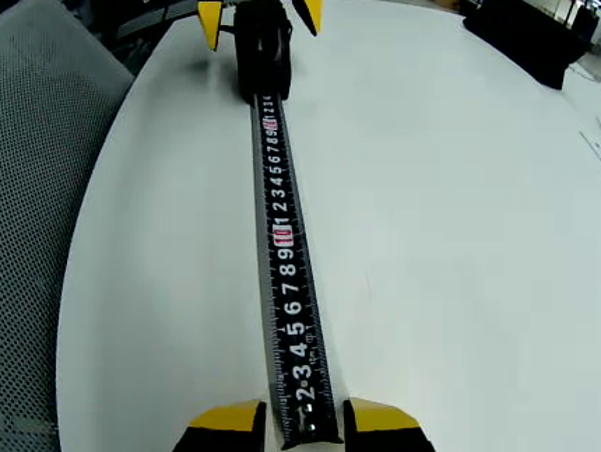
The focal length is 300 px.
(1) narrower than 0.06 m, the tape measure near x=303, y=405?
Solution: Yes.
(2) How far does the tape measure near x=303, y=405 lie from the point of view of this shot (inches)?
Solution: Depth: 4.6 in.
